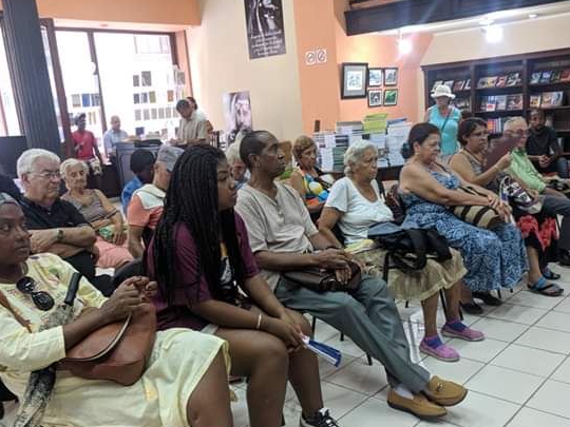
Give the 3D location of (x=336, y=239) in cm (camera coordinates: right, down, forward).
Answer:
(28, 14, 301)

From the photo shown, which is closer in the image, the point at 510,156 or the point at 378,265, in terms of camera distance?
the point at 378,265

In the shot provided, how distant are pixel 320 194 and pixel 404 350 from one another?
187 cm

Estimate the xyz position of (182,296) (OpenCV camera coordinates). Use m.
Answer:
(-0.36, 0.29, 1.95)

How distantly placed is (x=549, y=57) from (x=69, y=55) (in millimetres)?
7176

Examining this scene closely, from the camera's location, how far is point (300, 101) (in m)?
8.16

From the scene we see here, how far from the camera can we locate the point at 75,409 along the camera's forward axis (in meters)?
1.63

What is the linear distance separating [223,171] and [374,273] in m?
1.14

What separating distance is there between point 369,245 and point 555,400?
1155 mm

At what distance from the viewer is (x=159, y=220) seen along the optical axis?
202 centimetres

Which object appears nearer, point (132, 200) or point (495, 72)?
point (132, 200)

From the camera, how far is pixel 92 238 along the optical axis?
9.29ft

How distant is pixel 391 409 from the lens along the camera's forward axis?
2.45m

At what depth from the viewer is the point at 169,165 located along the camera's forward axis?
10.1 ft

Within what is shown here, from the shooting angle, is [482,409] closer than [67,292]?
No

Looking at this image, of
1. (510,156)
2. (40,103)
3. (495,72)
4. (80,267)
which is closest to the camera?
(80,267)

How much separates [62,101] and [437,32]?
5707mm

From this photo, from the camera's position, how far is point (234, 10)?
895cm

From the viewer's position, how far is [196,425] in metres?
1.61

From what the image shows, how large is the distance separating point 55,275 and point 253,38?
7292 mm

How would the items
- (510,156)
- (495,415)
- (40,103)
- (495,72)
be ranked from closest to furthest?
(495,415) → (510,156) → (40,103) → (495,72)

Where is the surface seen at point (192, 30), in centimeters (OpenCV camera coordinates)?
(-160, -317, 980)

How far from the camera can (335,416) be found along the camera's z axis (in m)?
2.43
